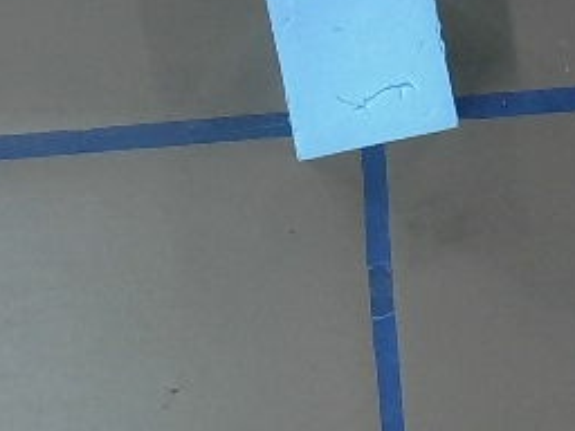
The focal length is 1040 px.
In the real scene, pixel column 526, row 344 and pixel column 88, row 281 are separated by 19.1 cm, point to point.
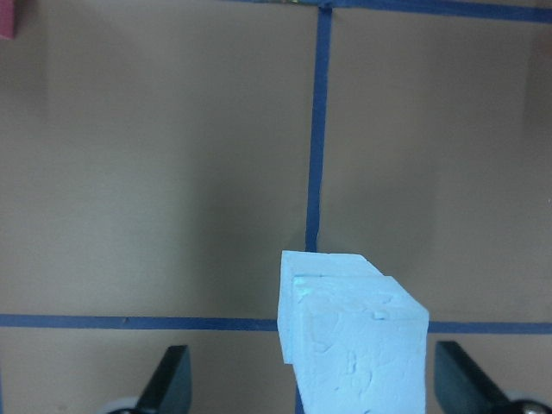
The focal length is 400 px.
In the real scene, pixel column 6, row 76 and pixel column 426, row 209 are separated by 33.0 cm, point to point.
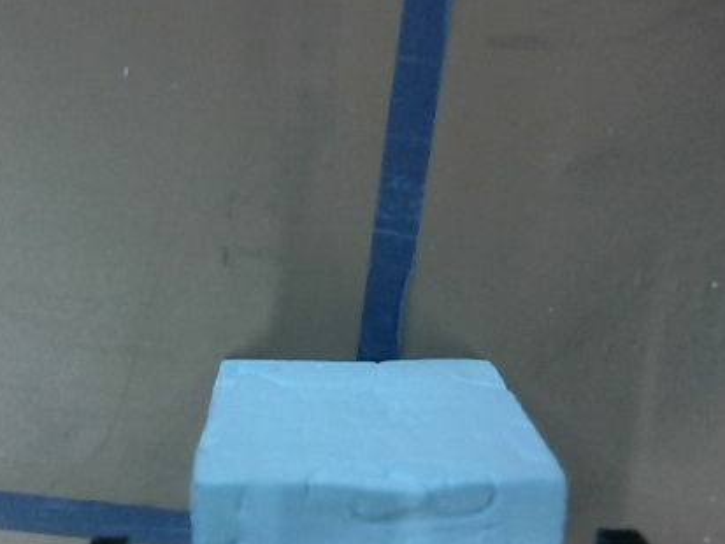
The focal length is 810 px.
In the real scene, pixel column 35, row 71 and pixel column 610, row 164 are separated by 12.3 cm, point to point.
